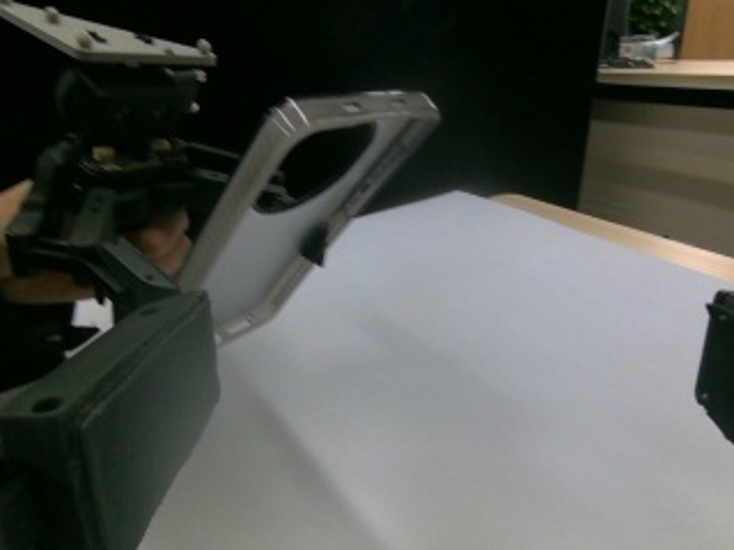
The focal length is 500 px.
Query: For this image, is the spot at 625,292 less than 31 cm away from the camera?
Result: no
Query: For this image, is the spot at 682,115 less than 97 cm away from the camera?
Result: no
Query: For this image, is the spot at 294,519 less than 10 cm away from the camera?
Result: no
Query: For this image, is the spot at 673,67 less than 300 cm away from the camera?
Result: yes
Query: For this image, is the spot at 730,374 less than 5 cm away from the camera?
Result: no
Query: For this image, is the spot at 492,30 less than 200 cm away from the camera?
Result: yes
